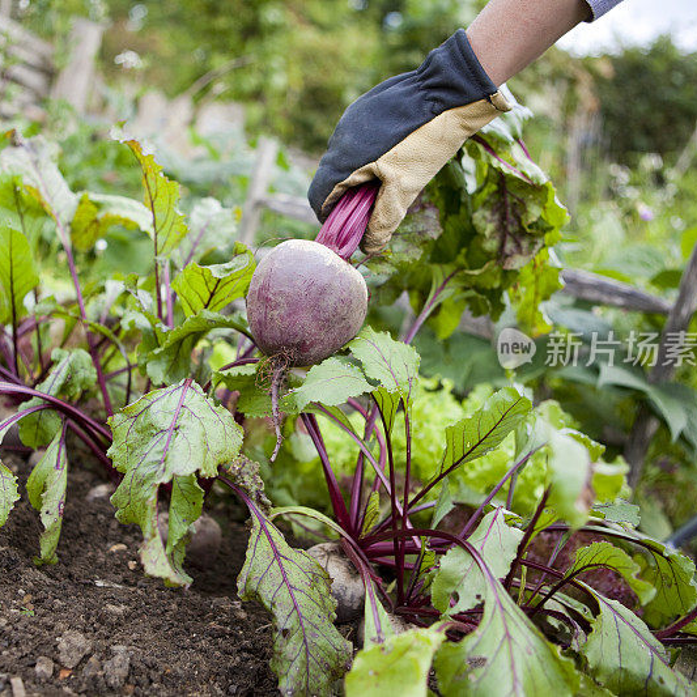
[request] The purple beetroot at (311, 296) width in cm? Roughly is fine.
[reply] 8 cm
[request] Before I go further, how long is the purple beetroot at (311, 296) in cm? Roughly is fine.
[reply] 19 cm
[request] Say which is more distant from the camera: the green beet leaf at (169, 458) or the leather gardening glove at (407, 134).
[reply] the leather gardening glove
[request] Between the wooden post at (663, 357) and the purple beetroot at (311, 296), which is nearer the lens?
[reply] the purple beetroot
